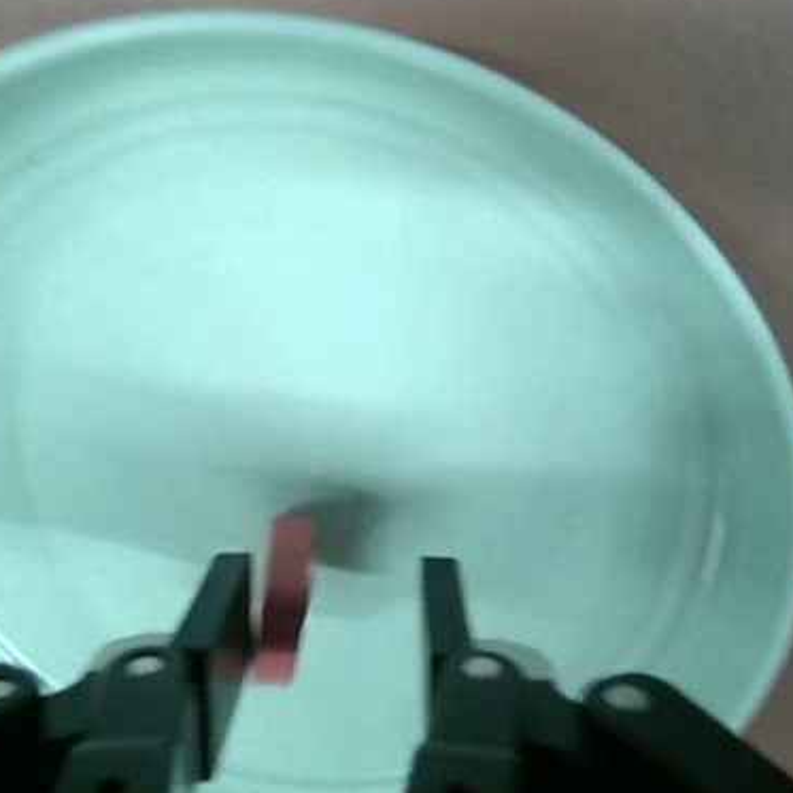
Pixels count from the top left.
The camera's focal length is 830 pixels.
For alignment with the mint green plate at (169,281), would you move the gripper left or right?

left

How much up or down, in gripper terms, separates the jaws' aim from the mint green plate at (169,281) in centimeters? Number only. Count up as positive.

+7

